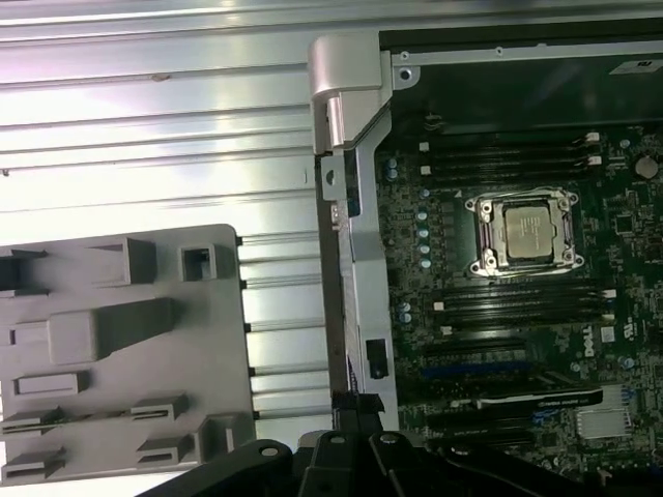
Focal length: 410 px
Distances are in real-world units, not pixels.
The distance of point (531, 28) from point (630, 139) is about 23 centimetres.
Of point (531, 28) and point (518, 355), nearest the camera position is point (531, 28).
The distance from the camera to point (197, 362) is 36 centimetres.
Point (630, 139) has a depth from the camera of 37 centimetres.
